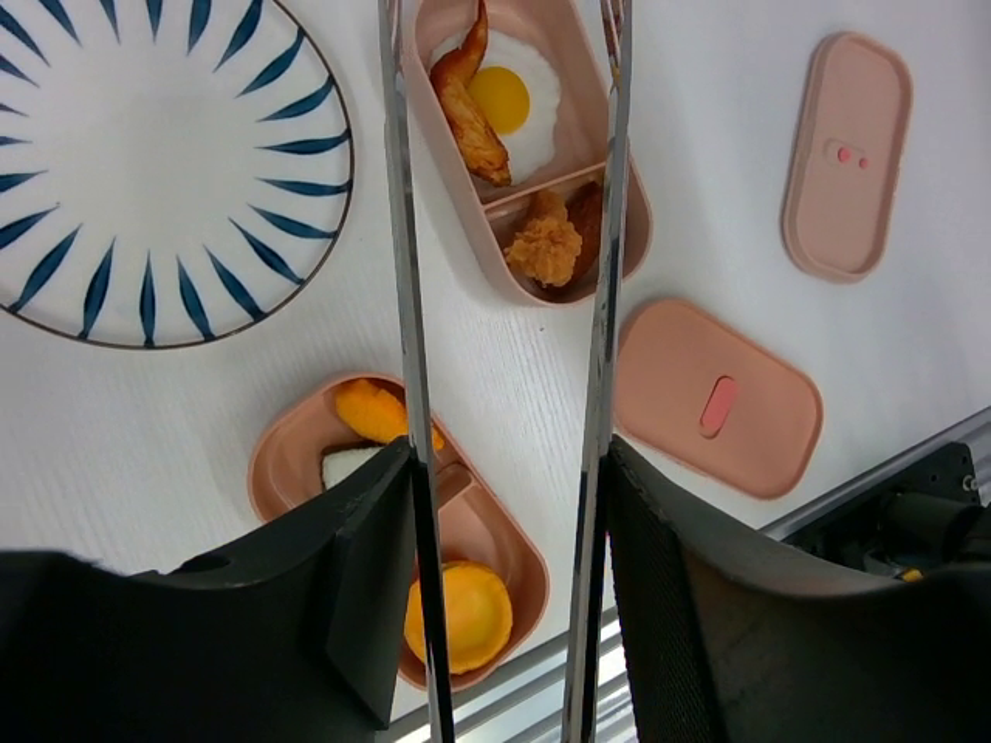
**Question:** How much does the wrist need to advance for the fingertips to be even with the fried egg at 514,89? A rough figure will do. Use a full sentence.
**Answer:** The fried egg at 514,89 lies ahead of the gripper tips, along the gripper axis, by 28 cm.

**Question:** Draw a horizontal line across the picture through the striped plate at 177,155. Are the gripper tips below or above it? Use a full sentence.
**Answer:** The gripper tips appear below the striped plate at 177,155 in the picture.

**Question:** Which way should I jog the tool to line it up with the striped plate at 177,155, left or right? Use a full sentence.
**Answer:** In the photo, the striped plate at 177,155 is found to the left of the gripper.

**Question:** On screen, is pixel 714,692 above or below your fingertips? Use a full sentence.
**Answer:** Pixel 714,692 appears below the fingertips in the image.

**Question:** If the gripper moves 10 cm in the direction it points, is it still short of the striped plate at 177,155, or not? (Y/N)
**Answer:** Y.

